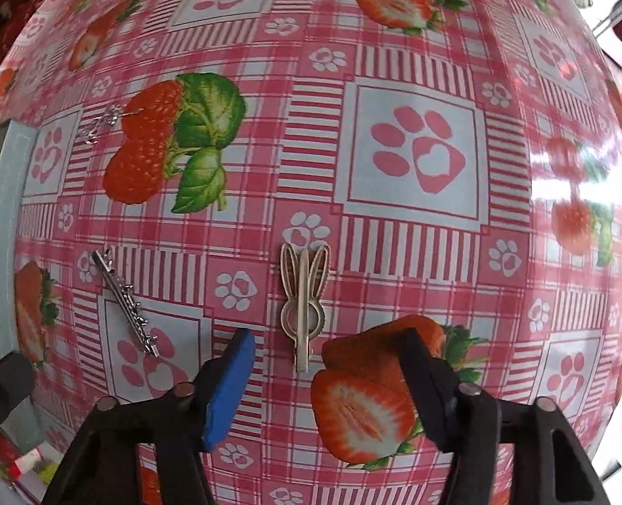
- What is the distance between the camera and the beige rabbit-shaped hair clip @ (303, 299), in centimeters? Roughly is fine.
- About 12 cm.
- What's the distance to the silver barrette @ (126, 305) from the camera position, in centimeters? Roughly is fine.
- About 12 cm.
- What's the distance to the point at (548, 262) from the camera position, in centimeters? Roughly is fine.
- About 12 cm.
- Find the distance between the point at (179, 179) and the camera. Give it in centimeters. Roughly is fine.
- About 13 cm.
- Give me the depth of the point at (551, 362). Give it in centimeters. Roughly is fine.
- About 11 cm.
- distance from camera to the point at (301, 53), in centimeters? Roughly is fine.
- About 13 cm.
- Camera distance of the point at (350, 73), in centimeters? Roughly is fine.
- About 12 cm.
